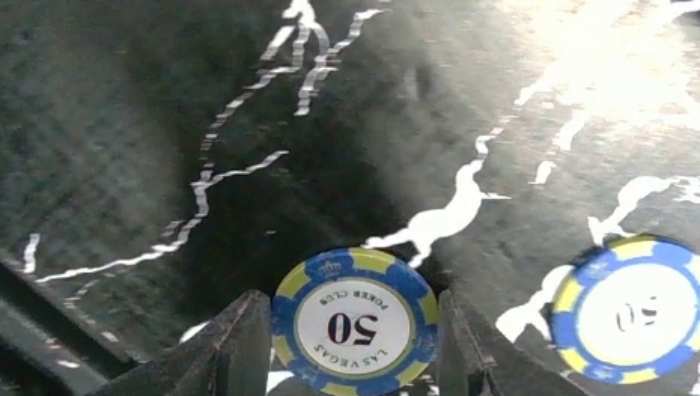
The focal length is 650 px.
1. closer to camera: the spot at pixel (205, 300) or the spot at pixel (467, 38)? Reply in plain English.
Should be the spot at pixel (467, 38).
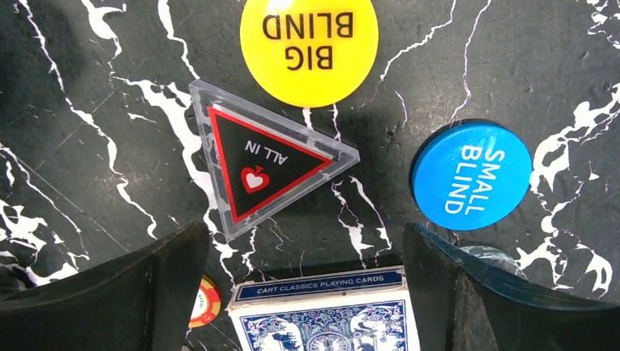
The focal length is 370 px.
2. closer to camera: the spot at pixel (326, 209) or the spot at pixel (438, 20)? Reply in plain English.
Should be the spot at pixel (438, 20).
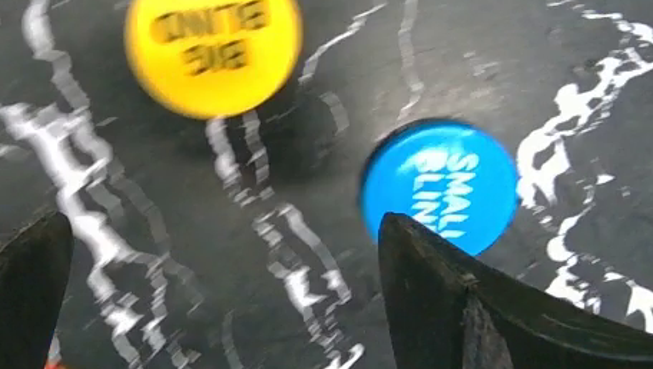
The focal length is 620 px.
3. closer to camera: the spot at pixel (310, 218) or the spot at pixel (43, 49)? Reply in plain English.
Should be the spot at pixel (43, 49).
